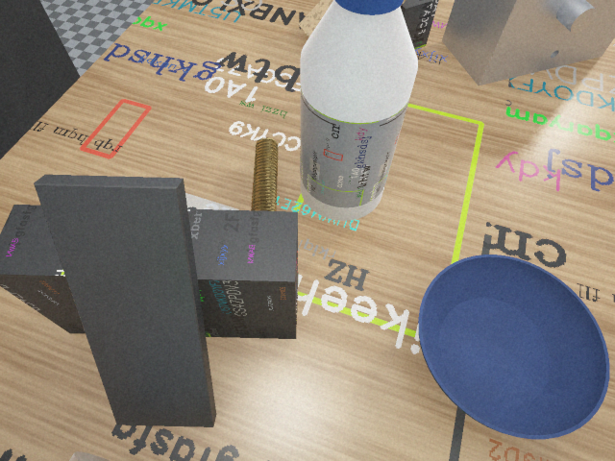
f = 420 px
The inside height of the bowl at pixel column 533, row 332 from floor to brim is 0.022 m.
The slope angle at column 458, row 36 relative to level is 90°.
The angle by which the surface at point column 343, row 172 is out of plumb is 0°.
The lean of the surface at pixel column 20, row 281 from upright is 0°.
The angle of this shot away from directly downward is 31°.
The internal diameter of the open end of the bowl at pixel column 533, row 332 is 0.089 m.
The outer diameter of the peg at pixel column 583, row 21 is 0.019 m.
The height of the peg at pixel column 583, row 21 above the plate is 0.017 m.
